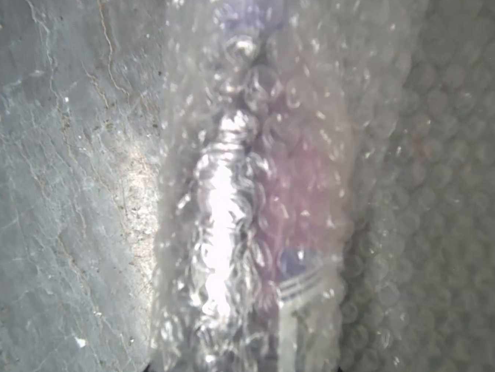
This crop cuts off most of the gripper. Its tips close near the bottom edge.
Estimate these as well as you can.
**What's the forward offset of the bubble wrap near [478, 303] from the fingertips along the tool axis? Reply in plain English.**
Along the gripper's pointing direction, the bubble wrap near [478, 303] lies ahead of the fingertips by 1.8 centimeters.

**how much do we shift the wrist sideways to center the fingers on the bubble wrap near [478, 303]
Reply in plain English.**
I need to move sideways to line up with the bubble wrap near [478, 303], and the move is 9.8 centimeters to the right.

